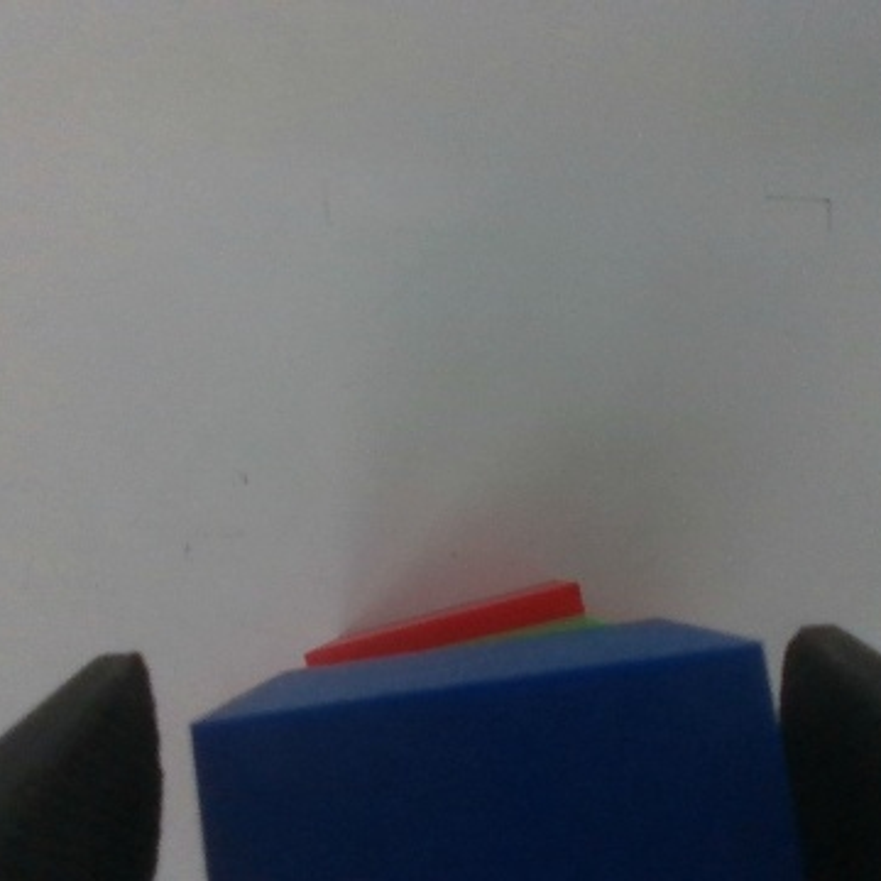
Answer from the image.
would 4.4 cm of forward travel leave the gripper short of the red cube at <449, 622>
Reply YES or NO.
YES.

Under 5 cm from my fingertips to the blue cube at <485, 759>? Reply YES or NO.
YES.

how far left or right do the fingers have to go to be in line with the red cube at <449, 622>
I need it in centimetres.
left: 0.3

